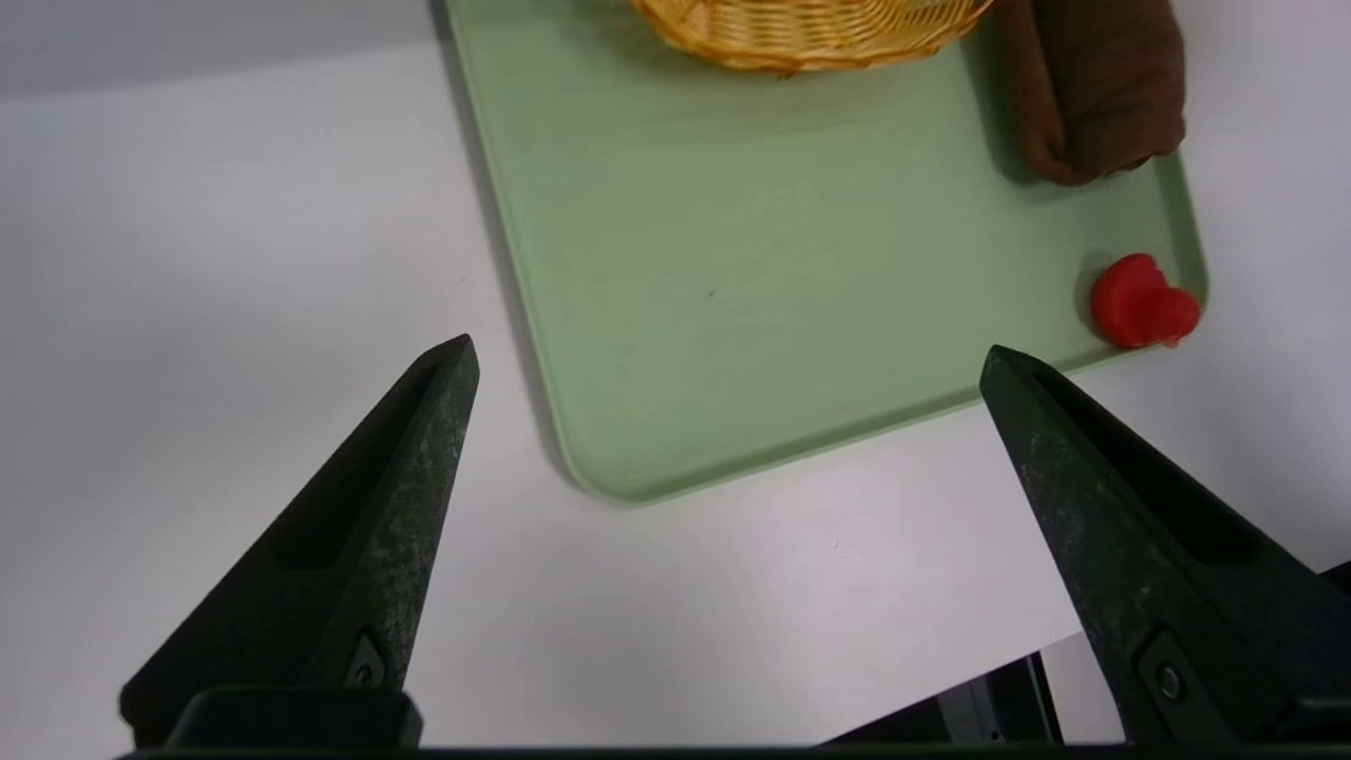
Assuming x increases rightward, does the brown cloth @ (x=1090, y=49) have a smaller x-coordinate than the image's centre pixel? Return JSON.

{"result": "no"}

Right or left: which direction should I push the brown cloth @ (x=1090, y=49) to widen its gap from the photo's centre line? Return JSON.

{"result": "right"}

